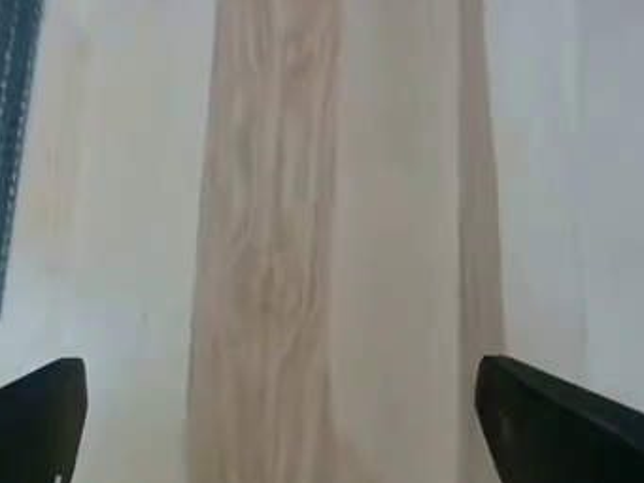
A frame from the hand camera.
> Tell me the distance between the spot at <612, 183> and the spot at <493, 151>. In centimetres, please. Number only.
4.3
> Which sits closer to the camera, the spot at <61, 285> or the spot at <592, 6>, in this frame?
spot at <61, 285>
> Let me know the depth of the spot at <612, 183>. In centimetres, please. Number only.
23.3
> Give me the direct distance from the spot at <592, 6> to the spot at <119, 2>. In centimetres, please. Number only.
17.5
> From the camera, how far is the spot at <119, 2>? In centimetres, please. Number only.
22.1
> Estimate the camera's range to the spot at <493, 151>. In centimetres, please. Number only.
23.0
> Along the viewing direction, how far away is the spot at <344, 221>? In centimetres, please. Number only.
21.5
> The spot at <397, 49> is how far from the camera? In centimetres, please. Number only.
23.3
